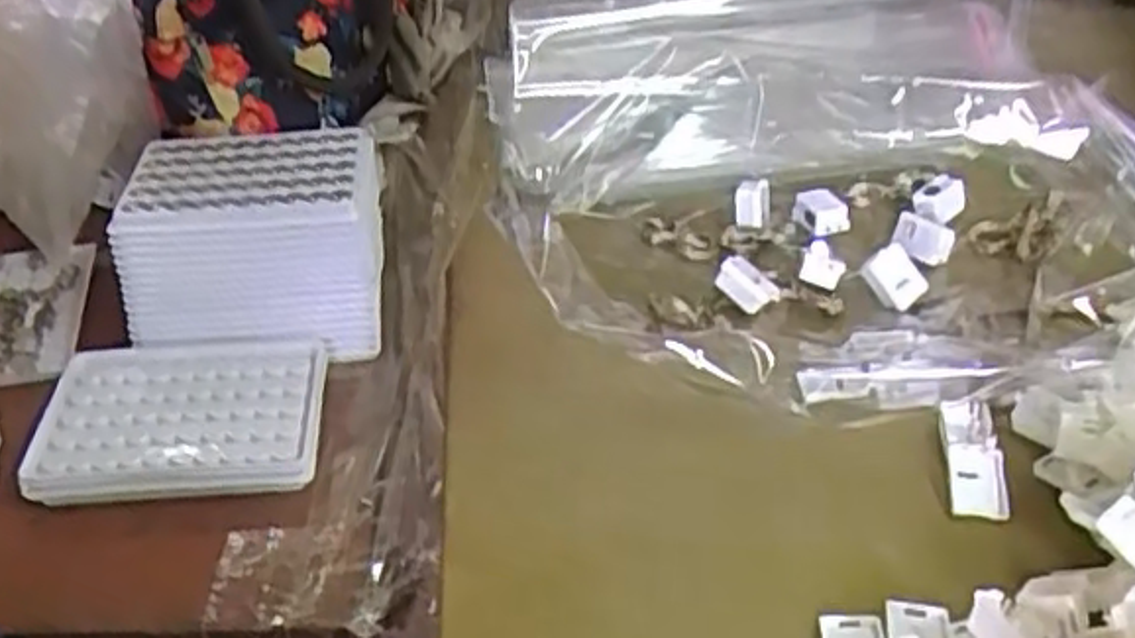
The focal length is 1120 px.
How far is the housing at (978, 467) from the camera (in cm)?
42.7
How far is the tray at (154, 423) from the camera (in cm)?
53.5
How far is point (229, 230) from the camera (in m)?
0.555
